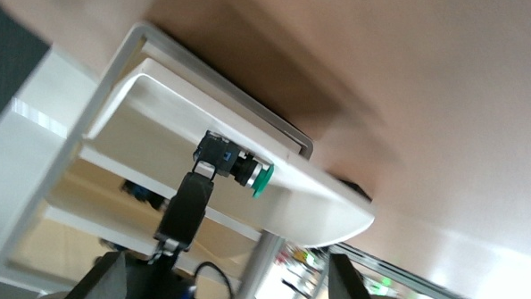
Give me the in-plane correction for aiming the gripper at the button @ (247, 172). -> The planar move that aligns the end effector with the button @ (247, 172) is 0.9 cm to the right and 1.4 cm up.
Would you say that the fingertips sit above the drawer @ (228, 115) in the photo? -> No.
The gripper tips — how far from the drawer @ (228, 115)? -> From the fingertips, the distance to the drawer @ (228, 115) comes to 12.9 cm.
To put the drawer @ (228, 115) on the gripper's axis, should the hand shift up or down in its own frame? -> In the gripper's own frame, pointing straight at the drawer @ (228, 115) requires the gripper to move up.
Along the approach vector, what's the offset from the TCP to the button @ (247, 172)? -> In the pointing direction, the distance still to close between the jaws and the button @ (247, 172) is 18.8 cm.
